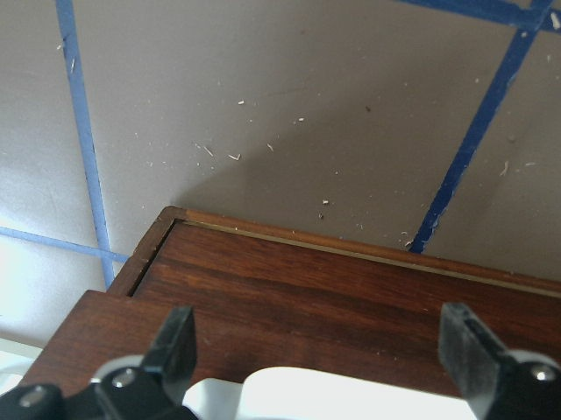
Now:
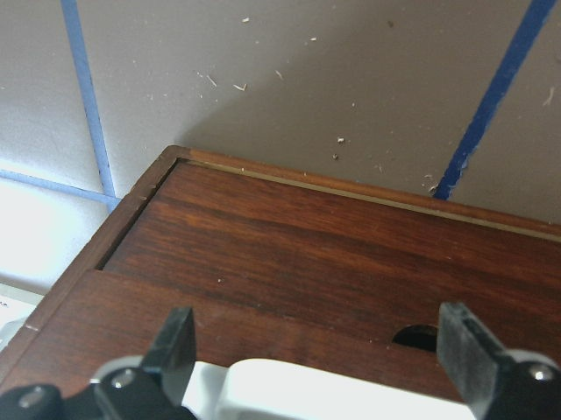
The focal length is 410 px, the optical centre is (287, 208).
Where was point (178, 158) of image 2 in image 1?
[175, 219]
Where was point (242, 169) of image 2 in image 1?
[235, 228]
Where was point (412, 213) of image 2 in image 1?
[391, 267]
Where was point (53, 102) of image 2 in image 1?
[54, 167]
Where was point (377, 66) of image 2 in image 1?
[357, 142]
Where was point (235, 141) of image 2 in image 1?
[228, 202]
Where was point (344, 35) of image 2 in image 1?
[328, 116]
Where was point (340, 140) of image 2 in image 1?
[325, 202]
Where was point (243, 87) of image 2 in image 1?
[237, 157]
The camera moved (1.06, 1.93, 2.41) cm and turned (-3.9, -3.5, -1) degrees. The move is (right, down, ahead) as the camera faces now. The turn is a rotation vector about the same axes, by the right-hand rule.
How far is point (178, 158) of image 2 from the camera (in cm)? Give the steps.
Match in image 1: (175, 219)
Lens distortion: small
Without the rotation = (175, 219) rotated by (3.9, 3.5, 1) degrees = (202, 189)
Parallax in y = 189 - 158 = 31 px
Pixels from centre = 189 - 208 = -19 px
Depth = (focal length * move down - pixels from centre * move ahead) / parallax = (410 * 1.93 - (-19) * 2.41) / 31 = (791.3 - (-45.79)) / 31 = 837.09 / 31 = 27.0 cm
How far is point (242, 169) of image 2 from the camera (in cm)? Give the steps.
Match in image 1: (235, 228)
Lens distortion: small
Without the rotation = (235, 228) rotated by (3.9, 3.5, 1) degrees = (260, 199)
Parallax in y = 199 - 169 = 30 px
Pixels from centre = 199 - 208 = -9 px
Depth = (focal length * move down - pixels from centre * move ahead) / parallax = (410 * 1.93 - (-9) * 2.41) / 30 = (791.3 - (-21.69)) / 30 = 812.99 / 30 = 27.1 cm
